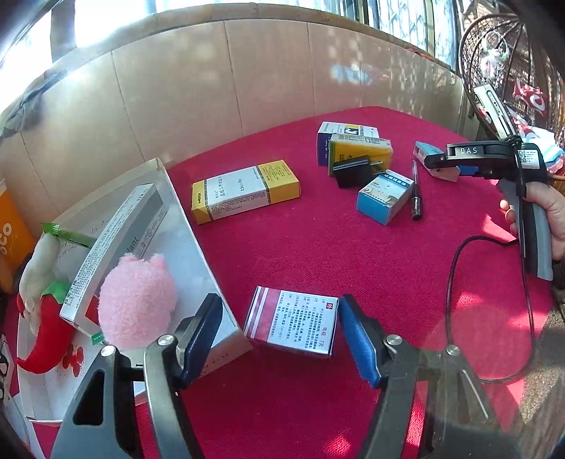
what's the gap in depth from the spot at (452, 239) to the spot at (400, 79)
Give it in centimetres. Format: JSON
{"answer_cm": 39.5}
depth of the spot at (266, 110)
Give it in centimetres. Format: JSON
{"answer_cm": 39.2}
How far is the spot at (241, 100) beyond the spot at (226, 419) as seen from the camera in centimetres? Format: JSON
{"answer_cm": 25.2}
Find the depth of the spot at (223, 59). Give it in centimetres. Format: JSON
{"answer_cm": 27.8}
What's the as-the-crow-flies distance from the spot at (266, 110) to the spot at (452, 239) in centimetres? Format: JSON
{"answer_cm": 40.2}
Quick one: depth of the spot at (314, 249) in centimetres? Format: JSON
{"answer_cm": 18.6}
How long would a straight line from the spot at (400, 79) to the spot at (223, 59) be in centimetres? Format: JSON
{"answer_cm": 69.7}
